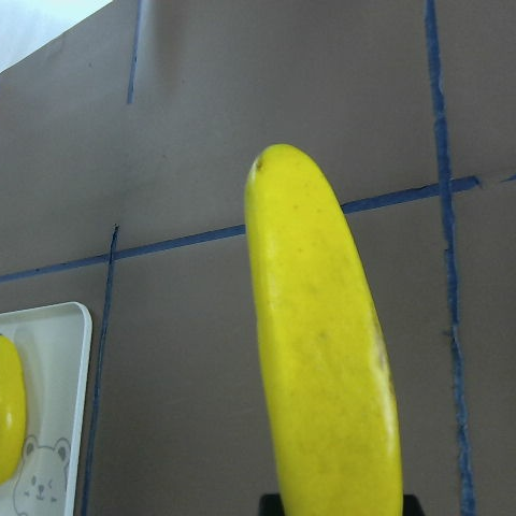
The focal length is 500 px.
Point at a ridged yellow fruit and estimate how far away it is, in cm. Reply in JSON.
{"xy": [321, 348], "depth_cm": 12.2}
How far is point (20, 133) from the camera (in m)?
0.809
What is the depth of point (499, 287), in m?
0.339
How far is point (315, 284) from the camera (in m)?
0.130
